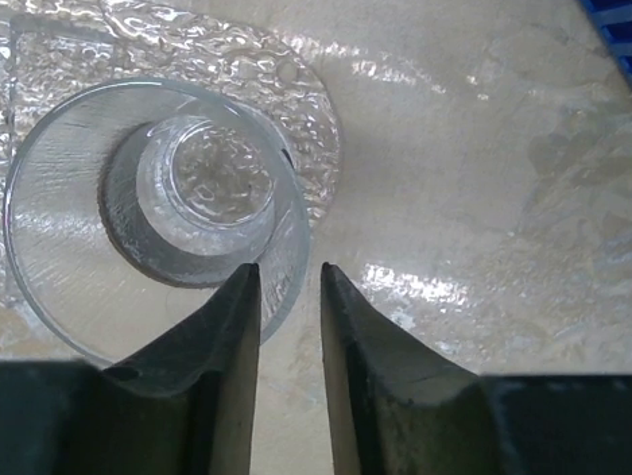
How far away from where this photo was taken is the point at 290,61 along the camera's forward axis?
0.233 m

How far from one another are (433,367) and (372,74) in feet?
0.596

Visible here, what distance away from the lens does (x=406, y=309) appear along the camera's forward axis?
267mm

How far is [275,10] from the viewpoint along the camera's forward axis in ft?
0.747

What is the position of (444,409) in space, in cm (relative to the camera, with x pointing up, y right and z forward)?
(-1.4, 1.0, 4.4)

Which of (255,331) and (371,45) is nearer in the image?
(255,331)

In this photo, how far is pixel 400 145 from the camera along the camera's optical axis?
0.244m

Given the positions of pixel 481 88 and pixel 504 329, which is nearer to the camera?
pixel 481 88

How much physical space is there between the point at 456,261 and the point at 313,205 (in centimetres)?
7.4

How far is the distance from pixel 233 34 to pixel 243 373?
0.552ft

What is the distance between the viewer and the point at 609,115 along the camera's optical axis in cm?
24.0

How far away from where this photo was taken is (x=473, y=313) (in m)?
0.267

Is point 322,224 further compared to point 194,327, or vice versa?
point 322,224

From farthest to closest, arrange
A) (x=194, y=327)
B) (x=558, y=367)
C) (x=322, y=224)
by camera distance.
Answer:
(x=558, y=367) → (x=322, y=224) → (x=194, y=327)

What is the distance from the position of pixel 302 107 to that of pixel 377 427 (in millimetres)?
195

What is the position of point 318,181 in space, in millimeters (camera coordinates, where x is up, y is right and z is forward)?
(26, 1, 248)

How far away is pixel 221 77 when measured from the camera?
0.234 m

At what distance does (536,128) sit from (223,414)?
8.27 inches

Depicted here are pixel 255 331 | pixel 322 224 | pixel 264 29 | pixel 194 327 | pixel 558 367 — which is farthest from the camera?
pixel 558 367

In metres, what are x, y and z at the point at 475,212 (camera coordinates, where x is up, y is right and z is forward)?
(0.012, 0.075, 0.253)

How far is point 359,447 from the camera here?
0.079m

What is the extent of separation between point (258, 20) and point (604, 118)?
0.162 m

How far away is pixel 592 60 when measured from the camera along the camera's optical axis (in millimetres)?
233
